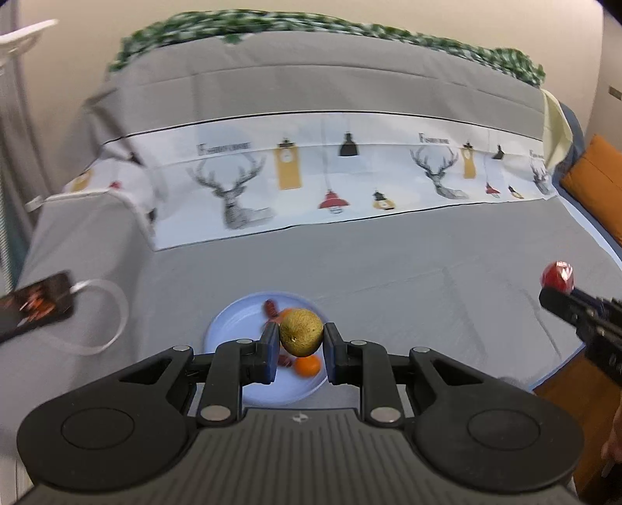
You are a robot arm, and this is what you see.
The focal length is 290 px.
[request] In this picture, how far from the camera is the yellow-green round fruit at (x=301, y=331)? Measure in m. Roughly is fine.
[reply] 0.14
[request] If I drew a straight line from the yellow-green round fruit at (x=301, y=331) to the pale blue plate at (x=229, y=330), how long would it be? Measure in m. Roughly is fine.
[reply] 0.33
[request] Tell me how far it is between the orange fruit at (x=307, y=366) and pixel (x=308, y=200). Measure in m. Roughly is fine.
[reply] 0.44
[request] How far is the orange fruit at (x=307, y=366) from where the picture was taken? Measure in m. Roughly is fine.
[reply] 0.38
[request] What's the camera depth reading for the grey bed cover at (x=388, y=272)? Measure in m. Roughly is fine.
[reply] 0.56
